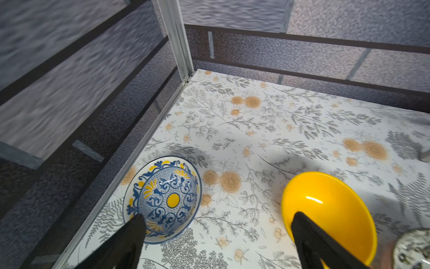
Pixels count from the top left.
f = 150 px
| end effector to the blue-patterned bowl seen at (162, 201) axial (meters) | 0.131 |
| lateral gap from the fingertips to the yellow bowl seen at (330, 216) (meters) | 0.176 right |
| forward gap from fingertips along the gripper's axis to the yellow bowl seen at (330, 216) (meters) | 0.092 |
